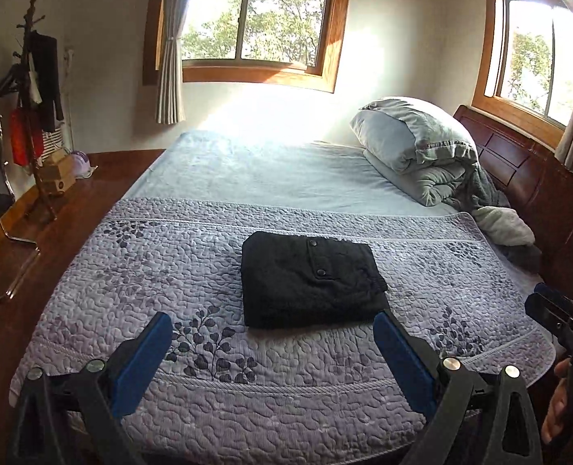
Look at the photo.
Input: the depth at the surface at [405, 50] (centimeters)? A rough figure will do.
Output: 166
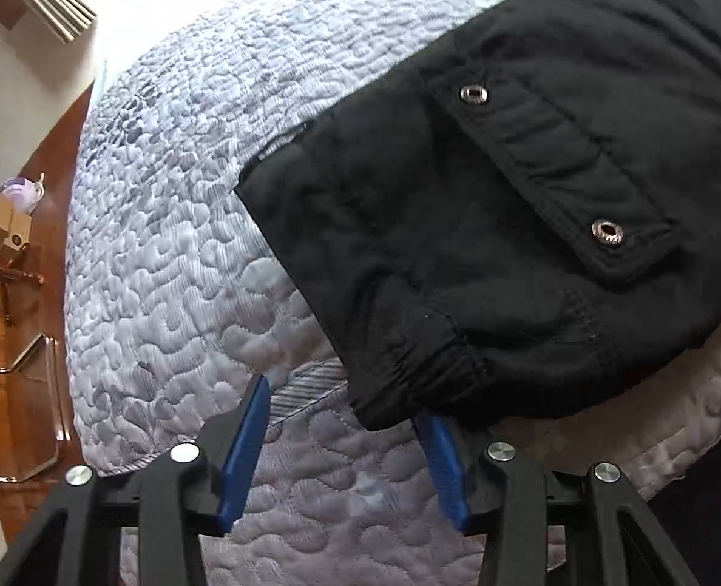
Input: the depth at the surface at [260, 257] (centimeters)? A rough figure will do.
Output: 21
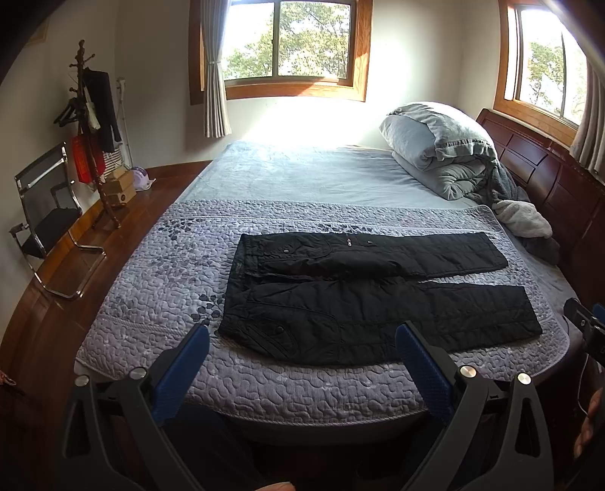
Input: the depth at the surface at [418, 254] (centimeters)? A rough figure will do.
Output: 66
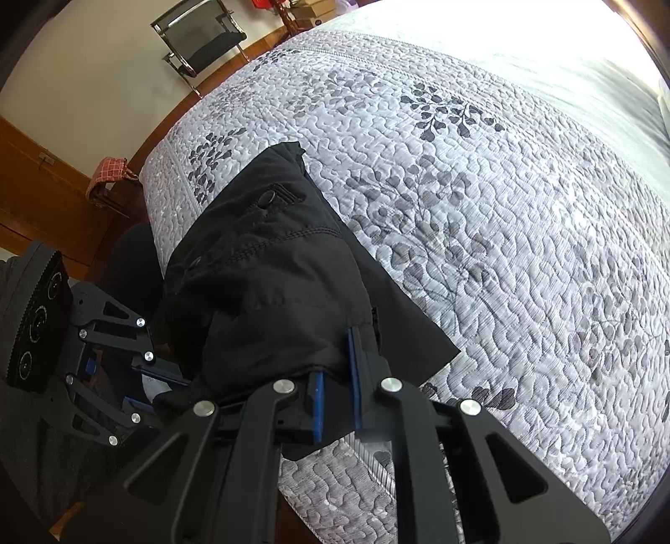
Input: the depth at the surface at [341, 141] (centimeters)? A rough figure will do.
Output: 36
